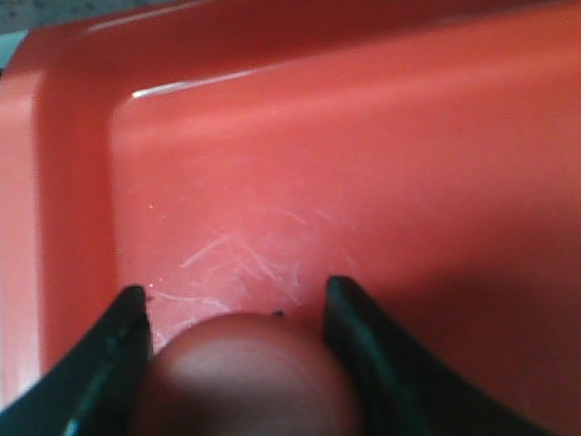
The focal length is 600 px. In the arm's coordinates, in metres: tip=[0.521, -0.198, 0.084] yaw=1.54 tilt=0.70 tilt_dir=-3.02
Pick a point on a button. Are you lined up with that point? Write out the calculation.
Button: at (248, 398)
Spot straight below the gripper: (247, 329)
Gap right in the image ≈ 0.003 m
Gap up in the image ≈ -0.011 m
Image right, in the arm's axes = (cos(yaw), sin(yaw)) = (cos(1.54), sin(1.54)) = (0.031, 1.000)
Image up, in the arm's axes = (-sin(yaw), cos(yaw)) = (-1.000, 0.031)
Move = gap right × image right + gap up × image up = 0.003 × (0.031, 1.000) + (-0.011) × (-1.000, 0.031) = (0.011, 0.003) m
Target = tip + move = (0.521, -0.198) + (0.011, 0.003) = (0.532, -0.195) m
Distance to move = √(0.011² + 0.003²) = 0.011 m
Lined up (within 0.02 m)? 0.011 < 0.02, so yes
